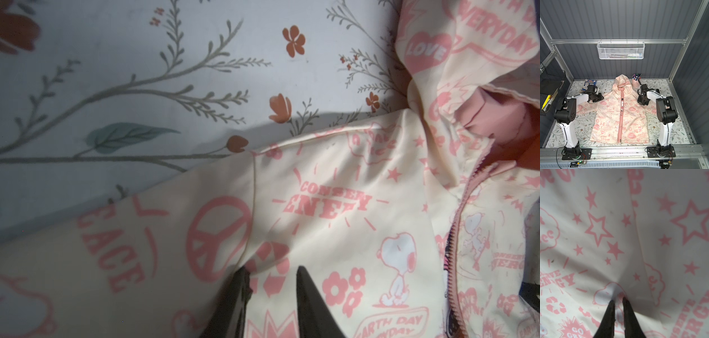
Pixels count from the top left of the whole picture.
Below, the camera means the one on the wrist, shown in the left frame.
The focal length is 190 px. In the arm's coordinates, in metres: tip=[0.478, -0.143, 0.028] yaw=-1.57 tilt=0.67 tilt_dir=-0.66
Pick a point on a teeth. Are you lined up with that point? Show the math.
Teeth: at (455, 234)
Spot straight below the gripper: (270, 275)
Gap right in the image ≈ 0.193 m
Gap up in the image ≈ -0.005 m, ignoring height (the point only appears above the landing spot because of the viewpoint)
Image right, in the arm's axes = (cos(yaw), sin(yaw)) = (cos(-1.57), sin(-1.57)) = (0.001, -1.000)
Image up, in the arm's axes = (-sin(yaw), cos(yaw)) = (1.000, 0.001)
Move = gap right · image right + gap up · image up = 0.193 · (0.001, -1.000) + (-0.005) · (1.000, 0.001) = (-0.005, -0.193) m
New position = tip + move = (0.478, -0.143) + (-0.005, -0.193) = (0.473, -0.336) m
Length of the move = √((-0.005)² + (-0.193)²) = 0.193 m
Lined up (within 0.02 m)? 0.193 ≥ 0.02, so no
